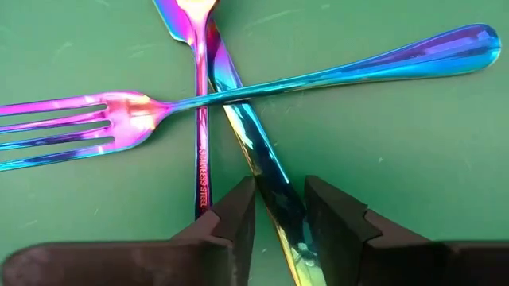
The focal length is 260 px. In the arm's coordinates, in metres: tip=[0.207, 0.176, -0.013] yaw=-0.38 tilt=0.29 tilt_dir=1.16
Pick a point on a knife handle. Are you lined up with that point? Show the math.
Knife handle: pixel (266, 175)
Spot straight below the gripper: (280, 190)
Gap right in the picture ≈ -0.006 m
Gap up in the picture ≈ 0.007 m
Picture right, in the arm's axes = (cos(yaw), sin(yaw)) = (cos(-0.38), sin(-0.38)) = (0.929, -0.371)
Picture up, in the arm's axes = (-sin(yaw), cos(yaw)) = (0.371, 0.929)
Move = gap right × picture right + gap up × picture up = -0.006 × (0.929, -0.371) + 0.007 × (0.371, 0.929) = (-0.003, 0.009) m
Target = tip + move = (0.207, 0.176) + (-0.003, 0.009) = (0.204, 0.185) m
Distance to move = √((-0.003)² + 0.009²) = 0.009 m
Lined up (within 0.02 m)? 0.009 < 0.02, so yes
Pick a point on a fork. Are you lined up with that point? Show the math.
Fork: pixel (239, 91)
Spot straight below the gripper: (280, 190)
Gap right in the picture ≈ -0.016 m
Gap up in the picture ≈ 0.041 m
Picture right, in the arm's axes = (cos(yaw), sin(yaw)) = (cos(-0.38), sin(-0.38)) = (0.929, -0.371)
Picture up, in the arm's axes = (-sin(yaw), cos(yaw)) = (0.371, 0.929)
Move = gap right × picture right + gap up × picture up = -0.016 × (0.929, -0.371) + 0.041 × (0.371, 0.929) = (0.000, 0.044) m
Target = tip + move = (0.207, 0.176) + (0.000, 0.044) = (0.207, 0.220) m
Distance to move = √(0.000² + 0.044²) = 0.044 m
Lined up (within 0.02 m)? 0.044 ≥ 0.02, so no
